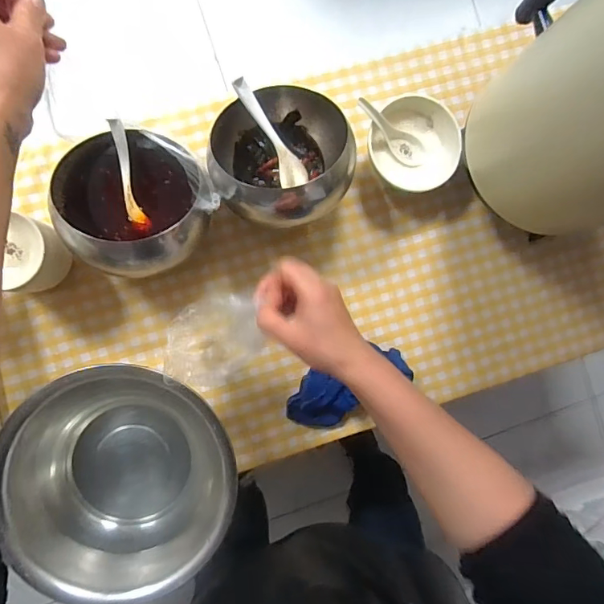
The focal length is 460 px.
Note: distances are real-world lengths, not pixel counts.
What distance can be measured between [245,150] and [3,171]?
0.34 metres

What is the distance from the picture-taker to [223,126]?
59.5 centimetres

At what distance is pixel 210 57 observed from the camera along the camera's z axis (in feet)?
4.40

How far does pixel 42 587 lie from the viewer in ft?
1.68

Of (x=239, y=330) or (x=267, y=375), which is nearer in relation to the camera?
(x=239, y=330)

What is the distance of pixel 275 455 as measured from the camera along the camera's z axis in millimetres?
640

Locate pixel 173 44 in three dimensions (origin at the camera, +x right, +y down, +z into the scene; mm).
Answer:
(-379, -757, 1362)

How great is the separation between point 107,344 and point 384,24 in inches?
55.90

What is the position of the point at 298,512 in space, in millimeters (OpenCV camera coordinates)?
(-10, 600, 1323)

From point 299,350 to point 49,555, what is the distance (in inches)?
15.72

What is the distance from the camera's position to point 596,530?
3.885 ft

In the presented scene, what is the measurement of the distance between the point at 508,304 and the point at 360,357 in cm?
35.3

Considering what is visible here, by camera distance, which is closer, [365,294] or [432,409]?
[432,409]

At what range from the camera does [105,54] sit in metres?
1.38

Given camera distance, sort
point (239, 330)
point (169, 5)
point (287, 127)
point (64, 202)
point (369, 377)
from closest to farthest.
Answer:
point (369, 377), point (239, 330), point (64, 202), point (287, 127), point (169, 5)

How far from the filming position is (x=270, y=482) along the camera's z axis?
1.32m

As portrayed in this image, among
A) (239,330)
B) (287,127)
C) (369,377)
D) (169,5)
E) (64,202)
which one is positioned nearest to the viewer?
(369,377)

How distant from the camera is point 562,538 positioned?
381mm

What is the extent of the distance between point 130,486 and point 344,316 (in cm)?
38.9

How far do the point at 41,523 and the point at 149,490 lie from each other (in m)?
0.13

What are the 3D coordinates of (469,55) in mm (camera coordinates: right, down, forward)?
(242, -355, 669)

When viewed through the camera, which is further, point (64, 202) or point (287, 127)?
point (287, 127)

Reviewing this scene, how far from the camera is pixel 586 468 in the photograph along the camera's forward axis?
4.870 ft
